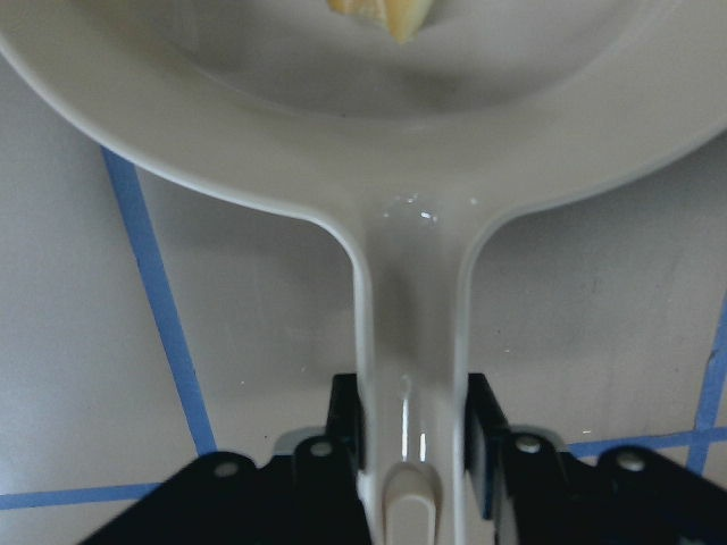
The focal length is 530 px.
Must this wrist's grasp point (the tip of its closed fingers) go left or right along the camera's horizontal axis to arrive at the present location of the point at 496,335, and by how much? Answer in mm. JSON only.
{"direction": "right", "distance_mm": 41}

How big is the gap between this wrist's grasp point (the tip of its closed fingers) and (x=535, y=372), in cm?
9.8

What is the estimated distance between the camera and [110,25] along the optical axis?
160mm

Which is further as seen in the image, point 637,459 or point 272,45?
point 272,45

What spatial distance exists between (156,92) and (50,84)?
32mm

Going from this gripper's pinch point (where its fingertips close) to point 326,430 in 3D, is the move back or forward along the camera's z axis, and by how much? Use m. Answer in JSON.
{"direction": "back", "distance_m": 0.039}

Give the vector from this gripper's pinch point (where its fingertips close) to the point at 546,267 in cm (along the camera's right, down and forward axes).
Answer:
(5.8, -4.0, 5.3)

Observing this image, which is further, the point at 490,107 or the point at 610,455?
the point at 490,107

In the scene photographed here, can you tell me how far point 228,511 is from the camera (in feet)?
0.32

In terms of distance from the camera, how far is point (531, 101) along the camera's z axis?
7.05 inches

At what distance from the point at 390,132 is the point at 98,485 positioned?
21.6 centimetres

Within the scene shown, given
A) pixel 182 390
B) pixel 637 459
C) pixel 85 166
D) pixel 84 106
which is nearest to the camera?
pixel 637 459

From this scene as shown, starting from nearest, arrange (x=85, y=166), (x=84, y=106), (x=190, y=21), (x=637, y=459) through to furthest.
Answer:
1. (x=637, y=459)
2. (x=84, y=106)
3. (x=190, y=21)
4. (x=85, y=166)

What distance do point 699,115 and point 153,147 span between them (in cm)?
14.5

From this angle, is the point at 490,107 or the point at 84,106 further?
the point at 490,107

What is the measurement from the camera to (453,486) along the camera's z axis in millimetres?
153

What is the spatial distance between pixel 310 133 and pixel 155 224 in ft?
0.23

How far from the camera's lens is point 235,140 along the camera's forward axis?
169 millimetres

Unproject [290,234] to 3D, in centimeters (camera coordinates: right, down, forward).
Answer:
(-3.1, -1.4, 20.1)

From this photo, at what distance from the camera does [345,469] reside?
10.3cm

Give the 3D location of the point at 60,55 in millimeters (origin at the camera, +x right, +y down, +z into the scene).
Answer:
(-84, -59, 143)

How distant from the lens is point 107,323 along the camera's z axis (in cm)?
21.5

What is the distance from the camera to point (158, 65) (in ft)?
0.55

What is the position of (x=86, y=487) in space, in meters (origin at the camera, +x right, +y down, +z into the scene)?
(-0.137, 0.104, 0.254)

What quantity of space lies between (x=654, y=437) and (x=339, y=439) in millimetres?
206

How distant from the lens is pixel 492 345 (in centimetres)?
22.8

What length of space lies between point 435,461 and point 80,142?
15.9cm
